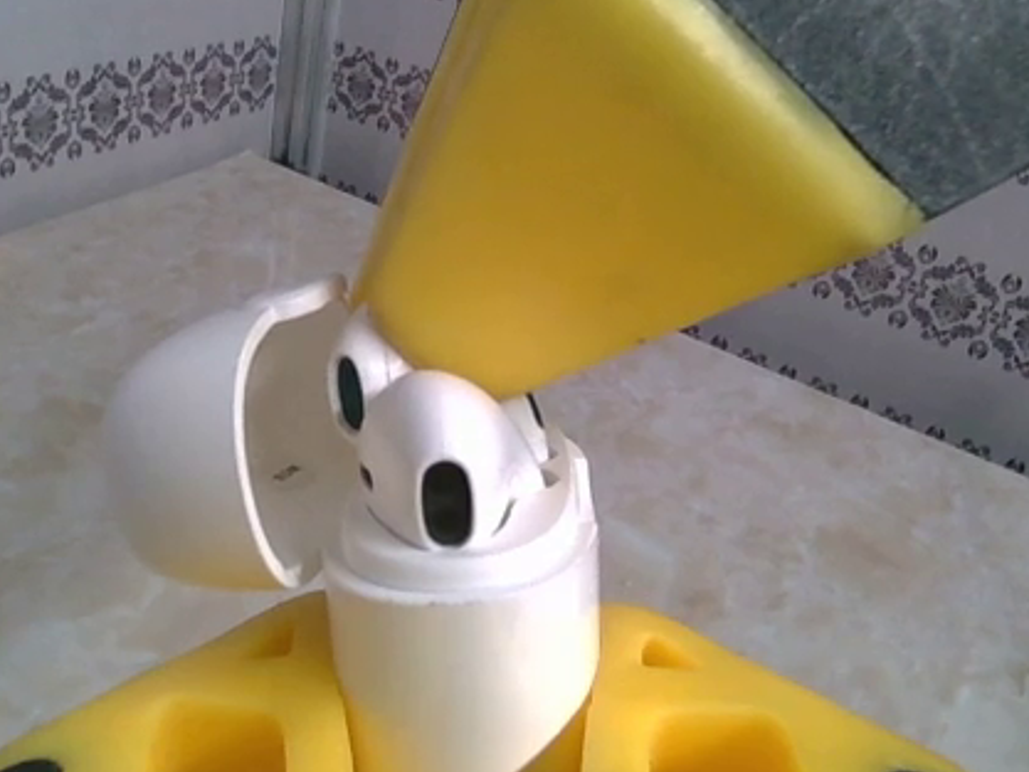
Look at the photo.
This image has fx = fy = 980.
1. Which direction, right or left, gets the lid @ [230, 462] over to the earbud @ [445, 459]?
right
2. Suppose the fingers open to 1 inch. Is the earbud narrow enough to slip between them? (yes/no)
yes
